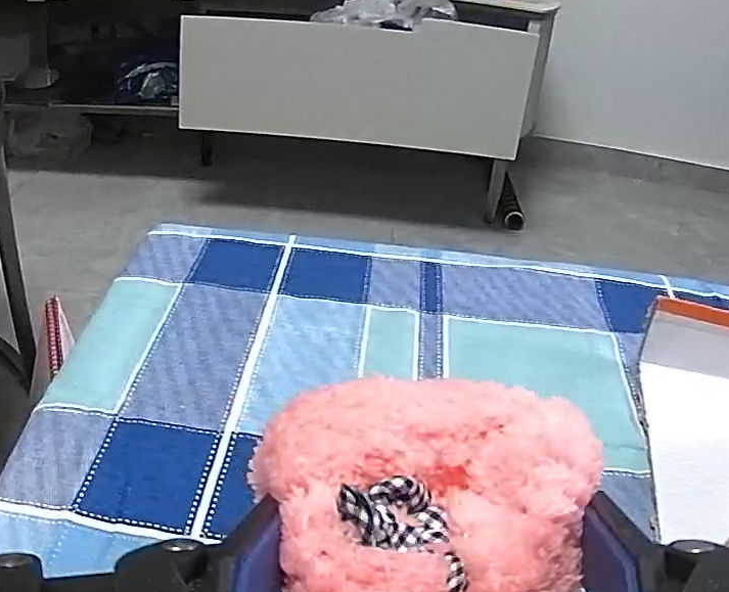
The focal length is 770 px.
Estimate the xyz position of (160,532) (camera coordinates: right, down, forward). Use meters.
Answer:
(-0.096, 0.107, 0.334)

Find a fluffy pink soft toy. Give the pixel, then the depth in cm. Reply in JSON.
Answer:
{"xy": [429, 508], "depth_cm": 14.1}

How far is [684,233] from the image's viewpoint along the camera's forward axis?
161.9 cm

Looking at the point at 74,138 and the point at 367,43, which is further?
the point at 74,138

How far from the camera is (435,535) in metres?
0.138

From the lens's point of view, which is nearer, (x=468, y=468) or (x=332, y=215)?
(x=468, y=468)

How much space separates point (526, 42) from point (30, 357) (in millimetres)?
910

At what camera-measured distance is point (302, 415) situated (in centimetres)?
15.6

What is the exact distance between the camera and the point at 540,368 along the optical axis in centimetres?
46.6

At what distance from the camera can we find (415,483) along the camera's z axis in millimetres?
146

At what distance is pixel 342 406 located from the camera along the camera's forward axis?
0.511 ft

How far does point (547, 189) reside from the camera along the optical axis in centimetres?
172.5

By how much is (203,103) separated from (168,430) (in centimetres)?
101.5

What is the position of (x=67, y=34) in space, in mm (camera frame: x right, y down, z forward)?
(-614, -537, 1425)

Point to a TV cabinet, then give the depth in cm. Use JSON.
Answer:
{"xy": [358, 87], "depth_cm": 127.8}

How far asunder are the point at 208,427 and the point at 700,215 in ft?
5.288

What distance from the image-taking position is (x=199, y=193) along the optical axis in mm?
1533

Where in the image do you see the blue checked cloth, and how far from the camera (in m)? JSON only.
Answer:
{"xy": [337, 332], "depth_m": 0.484}

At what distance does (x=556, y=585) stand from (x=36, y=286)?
1.233 meters

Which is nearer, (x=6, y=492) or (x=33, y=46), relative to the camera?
(x=6, y=492)
